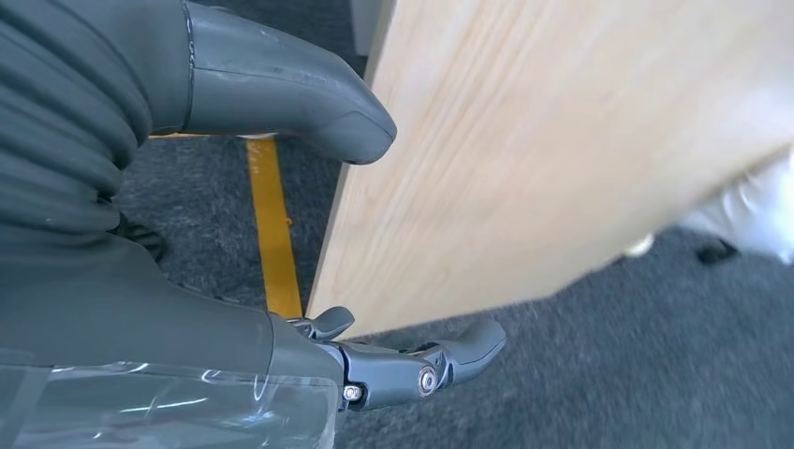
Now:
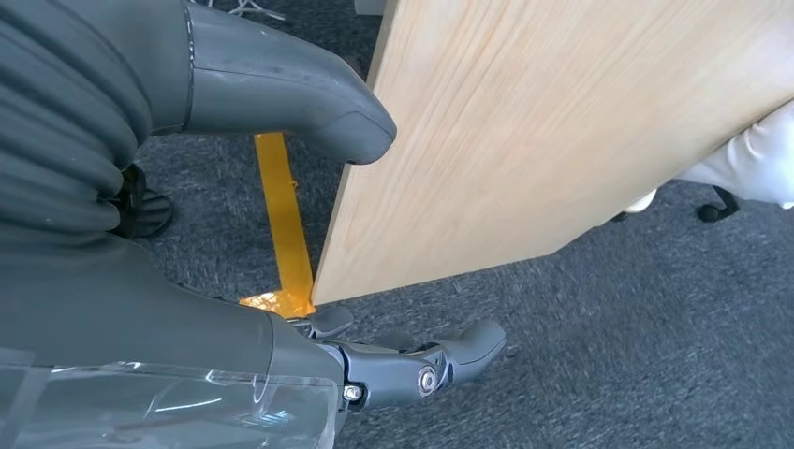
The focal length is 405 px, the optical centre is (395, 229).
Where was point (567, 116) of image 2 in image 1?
[558, 168]
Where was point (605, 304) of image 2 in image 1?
[604, 350]
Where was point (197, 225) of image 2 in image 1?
[187, 262]
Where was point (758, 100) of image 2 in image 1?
[751, 153]
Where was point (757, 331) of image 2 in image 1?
[764, 381]
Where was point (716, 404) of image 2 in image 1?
out of view
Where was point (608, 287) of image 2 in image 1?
[607, 332]
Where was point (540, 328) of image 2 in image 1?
[537, 375]
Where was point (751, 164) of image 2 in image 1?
[746, 215]
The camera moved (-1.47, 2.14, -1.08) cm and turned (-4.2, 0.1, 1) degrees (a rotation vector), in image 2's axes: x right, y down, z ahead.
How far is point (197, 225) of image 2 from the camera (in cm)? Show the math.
Match in image 1: (187, 262)
Lens distortion: small
Corrected for the turn = (187, 262) rotated by (4.2, -0.1, -1) degrees = (187, 236)
Disparity in y = 236 - 225 = 11 px
Pixels from centre = 236 - 229 = 7 px
Depth = (focal length * move down - pixels from centre * move ahead) / disparity = (405 * 2.14 - 7 * (-1.08)) / 11 = (866.7 - (-7.56)) / 11 = 874.26 / 11 = 79.5 cm
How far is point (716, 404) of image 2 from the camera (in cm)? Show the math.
Match in image 1: out of view, so can't triangulate
Estimated depth: about 86.6 cm
